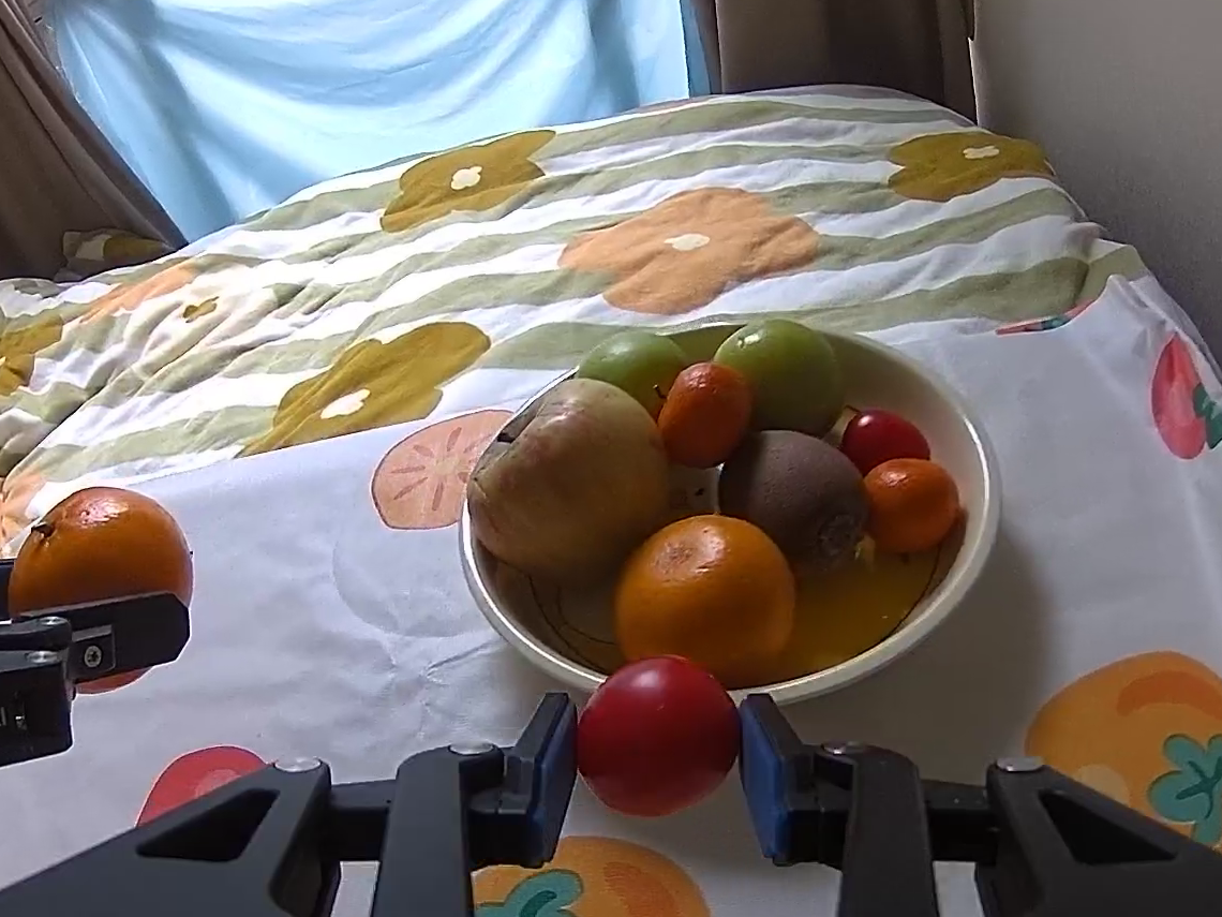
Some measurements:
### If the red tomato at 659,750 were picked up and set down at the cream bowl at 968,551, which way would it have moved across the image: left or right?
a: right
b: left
a

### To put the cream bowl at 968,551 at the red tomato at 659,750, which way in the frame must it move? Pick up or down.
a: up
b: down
b

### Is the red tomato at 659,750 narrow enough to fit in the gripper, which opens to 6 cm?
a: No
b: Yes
b

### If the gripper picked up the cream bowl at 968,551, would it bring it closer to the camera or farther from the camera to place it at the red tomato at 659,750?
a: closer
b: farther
a

